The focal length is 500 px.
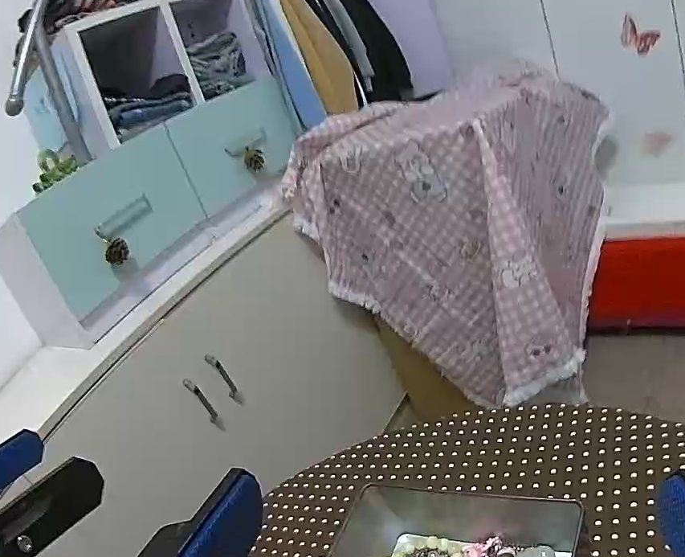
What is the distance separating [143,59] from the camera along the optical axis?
3.482 feet

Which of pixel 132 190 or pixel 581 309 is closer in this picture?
pixel 132 190

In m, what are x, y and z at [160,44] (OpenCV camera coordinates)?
(-0.451, -0.544, 1.019)

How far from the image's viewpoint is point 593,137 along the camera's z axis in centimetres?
122.1

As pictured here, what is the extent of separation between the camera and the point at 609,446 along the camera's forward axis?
30.8 cm

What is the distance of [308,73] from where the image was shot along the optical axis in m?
1.212

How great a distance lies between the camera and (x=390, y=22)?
1455 mm

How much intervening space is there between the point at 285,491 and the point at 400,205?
73.2 centimetres

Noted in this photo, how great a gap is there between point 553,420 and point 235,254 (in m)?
0.767

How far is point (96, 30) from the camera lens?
0.869 metres

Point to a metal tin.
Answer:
(364,536)

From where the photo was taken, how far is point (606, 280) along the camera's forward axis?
1248 mm

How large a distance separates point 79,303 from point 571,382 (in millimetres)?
1071

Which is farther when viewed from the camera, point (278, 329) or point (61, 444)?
point (278, 329)

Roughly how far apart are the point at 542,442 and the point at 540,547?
101 millimetres

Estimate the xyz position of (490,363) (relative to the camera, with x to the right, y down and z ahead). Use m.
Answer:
(0.332, 0.191, 1.074)

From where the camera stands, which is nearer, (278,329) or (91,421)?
(91,421)

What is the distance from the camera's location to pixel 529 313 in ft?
2.973
